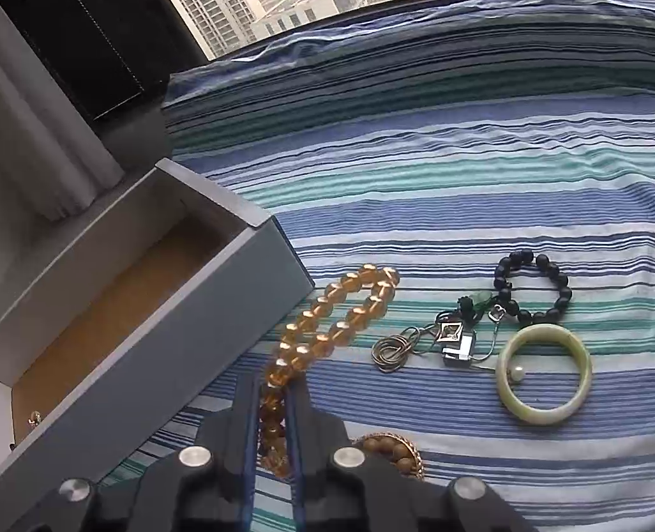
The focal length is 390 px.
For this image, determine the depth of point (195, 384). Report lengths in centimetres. I'd estimate 34.9 cm.
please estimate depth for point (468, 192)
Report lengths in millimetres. I'd estimate 410 mm.
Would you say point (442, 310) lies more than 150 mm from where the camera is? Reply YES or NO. YES
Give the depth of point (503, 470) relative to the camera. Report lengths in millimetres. Maybe 225 mm.
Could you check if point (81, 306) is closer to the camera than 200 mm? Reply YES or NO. NO
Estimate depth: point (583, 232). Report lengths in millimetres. Approximately 319 mm.
